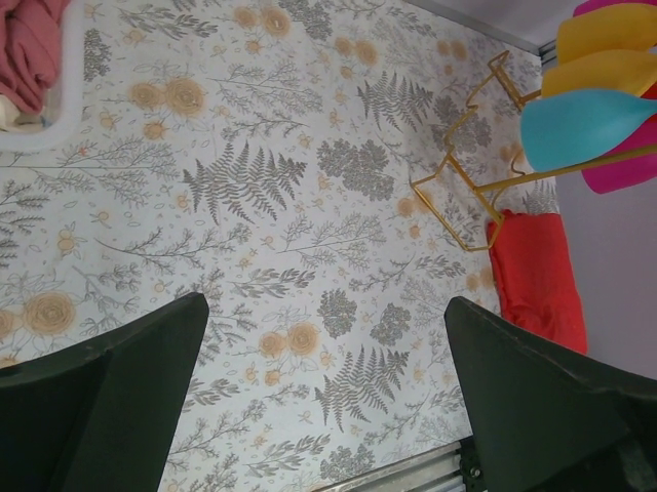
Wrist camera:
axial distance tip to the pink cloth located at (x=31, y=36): 22.2 centimeters.
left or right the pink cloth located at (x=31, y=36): Left.
